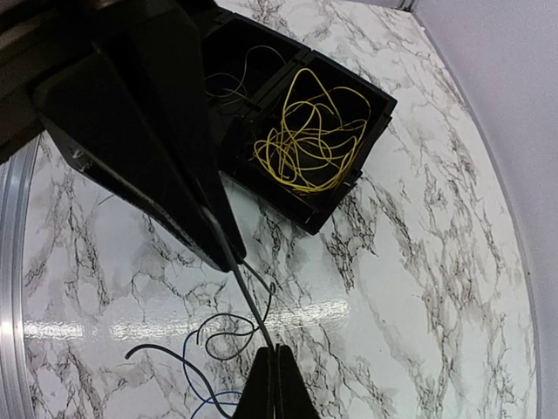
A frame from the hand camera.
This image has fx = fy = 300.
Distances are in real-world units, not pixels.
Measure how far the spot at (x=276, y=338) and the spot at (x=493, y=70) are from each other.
56.0 cm
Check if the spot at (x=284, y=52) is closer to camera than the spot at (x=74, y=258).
no
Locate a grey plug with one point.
not in frame
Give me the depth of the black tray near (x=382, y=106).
32.5 cm
